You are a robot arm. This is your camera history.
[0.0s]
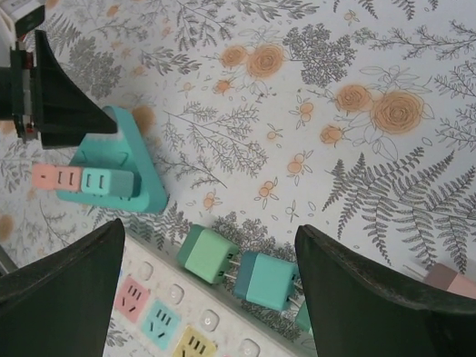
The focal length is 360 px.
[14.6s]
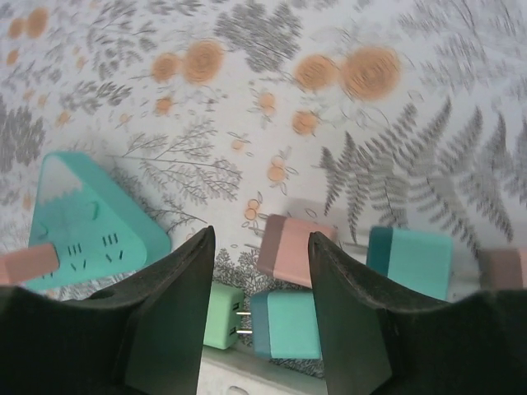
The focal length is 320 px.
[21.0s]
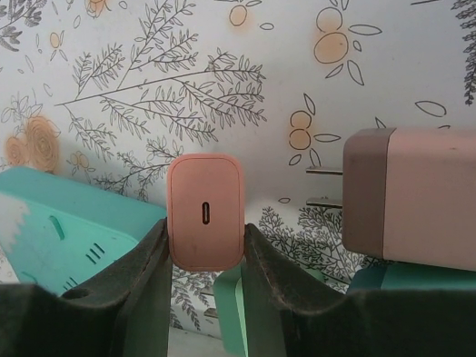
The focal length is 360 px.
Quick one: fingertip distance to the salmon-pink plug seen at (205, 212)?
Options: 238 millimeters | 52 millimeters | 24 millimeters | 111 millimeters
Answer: 24 millimeters
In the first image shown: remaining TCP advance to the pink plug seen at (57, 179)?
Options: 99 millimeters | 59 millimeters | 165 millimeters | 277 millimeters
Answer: 165 millimeters
